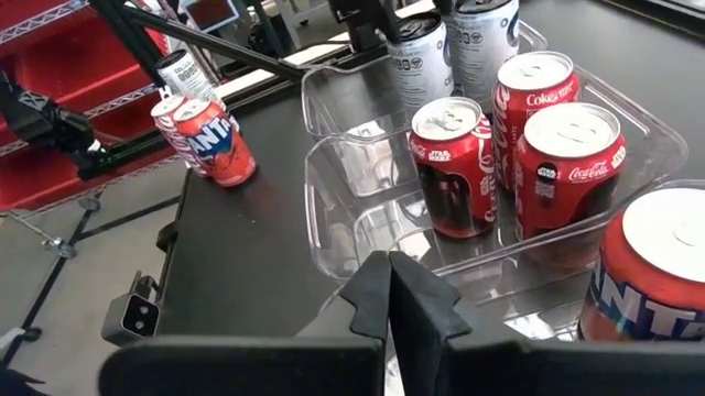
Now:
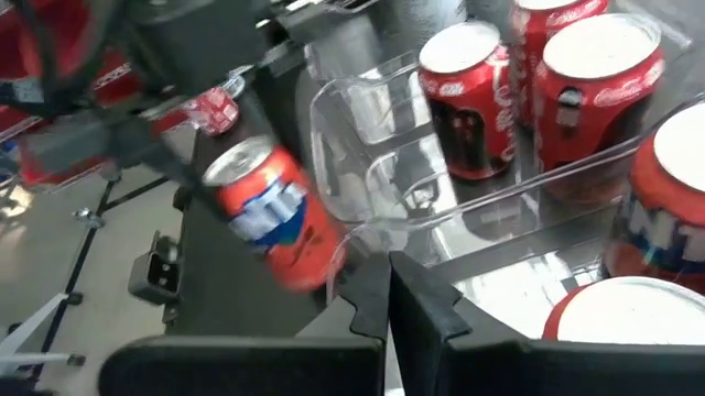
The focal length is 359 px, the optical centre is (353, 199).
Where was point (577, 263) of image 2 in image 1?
[558, 324]
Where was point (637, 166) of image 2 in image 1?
[606, 241]
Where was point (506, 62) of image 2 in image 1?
[489, 134]
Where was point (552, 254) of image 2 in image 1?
[534, 315]
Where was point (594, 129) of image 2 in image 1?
[568, 201]
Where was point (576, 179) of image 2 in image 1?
[553, 247]
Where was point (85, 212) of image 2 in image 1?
[56, 242]
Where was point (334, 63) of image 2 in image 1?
[328, 119]
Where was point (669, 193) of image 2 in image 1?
[635, 269]
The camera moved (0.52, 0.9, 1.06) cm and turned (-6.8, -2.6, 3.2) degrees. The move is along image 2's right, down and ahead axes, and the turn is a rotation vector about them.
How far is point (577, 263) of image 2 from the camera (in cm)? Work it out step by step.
Same point in image 1: (558, 324)
Lens distortion: small
With the camera's turn undone = (558, 324) rotated by (6.8, 2.6, -3.2) degrees = (579, 269)
Shift in y = 269 - 263 = 6 px, too small to triangulate
Depth by eye ~ 26.3 cm
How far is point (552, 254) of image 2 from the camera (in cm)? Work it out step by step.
Same point in image 1: (534, 315)
Lens distortion: small
With the camera's turn undone = (534, 315) rotated by (6.8, 2.6, -3.2) degrees = (554, 261)
Shift in y = 261 - 254 = 7 px, too small to triangulate
Depth by eye ~ 27.4 cm
